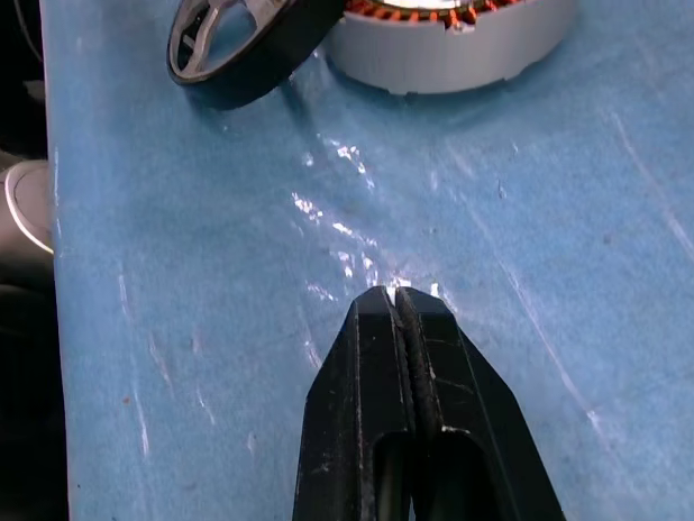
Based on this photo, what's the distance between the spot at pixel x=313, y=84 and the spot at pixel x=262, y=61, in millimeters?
approx. 33 millimeters
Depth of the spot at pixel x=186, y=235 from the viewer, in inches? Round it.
approx. 5 inches
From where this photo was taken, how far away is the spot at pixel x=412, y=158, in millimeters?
approx. 137 millimeters
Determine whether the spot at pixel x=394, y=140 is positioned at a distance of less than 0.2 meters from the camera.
yes
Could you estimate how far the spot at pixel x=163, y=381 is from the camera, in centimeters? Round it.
approx. 12 centimeters
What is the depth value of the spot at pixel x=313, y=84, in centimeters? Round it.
approx. 15 centimeters
